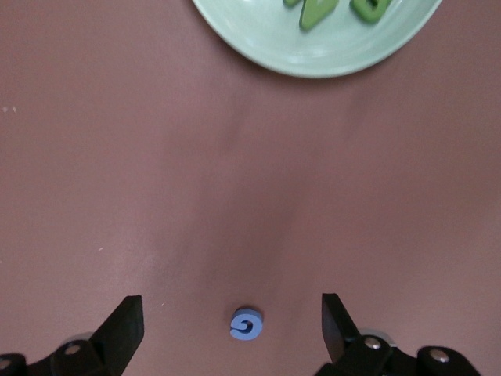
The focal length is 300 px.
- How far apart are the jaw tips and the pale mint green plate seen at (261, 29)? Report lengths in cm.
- 18.6 cm.
